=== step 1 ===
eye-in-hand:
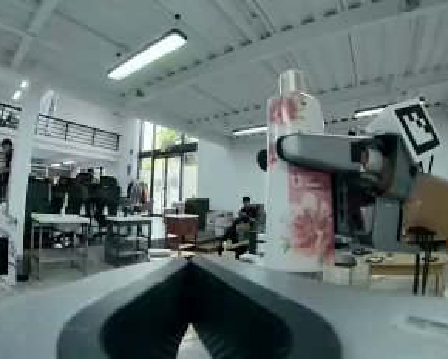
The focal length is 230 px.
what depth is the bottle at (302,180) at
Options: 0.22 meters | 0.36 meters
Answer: 0.22 meters
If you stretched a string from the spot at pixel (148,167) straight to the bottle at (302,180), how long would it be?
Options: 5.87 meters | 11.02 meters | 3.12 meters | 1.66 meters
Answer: 5.87 meters
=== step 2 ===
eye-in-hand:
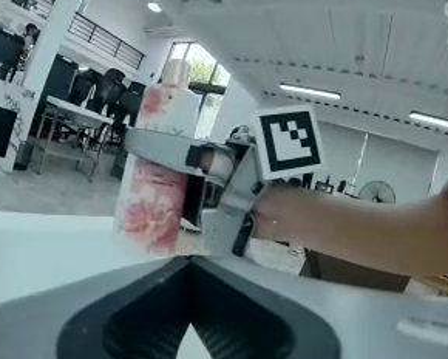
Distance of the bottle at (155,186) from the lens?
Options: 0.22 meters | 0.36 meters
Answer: 0.22 meters
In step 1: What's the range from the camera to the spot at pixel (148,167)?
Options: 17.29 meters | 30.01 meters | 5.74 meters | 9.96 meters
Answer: 5.74 meters
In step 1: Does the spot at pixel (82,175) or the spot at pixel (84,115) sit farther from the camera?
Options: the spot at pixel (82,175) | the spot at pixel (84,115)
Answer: the spot at pixel (84,115)
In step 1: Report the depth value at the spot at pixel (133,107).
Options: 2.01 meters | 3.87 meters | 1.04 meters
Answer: 3.87 meters
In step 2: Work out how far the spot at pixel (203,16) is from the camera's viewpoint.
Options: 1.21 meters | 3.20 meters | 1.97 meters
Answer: 3.20 meters
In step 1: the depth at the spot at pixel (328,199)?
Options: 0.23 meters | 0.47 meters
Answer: 0.23 meters
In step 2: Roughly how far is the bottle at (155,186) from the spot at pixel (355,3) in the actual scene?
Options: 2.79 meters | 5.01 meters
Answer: 2.79 meters
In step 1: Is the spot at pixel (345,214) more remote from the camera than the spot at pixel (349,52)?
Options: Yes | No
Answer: No
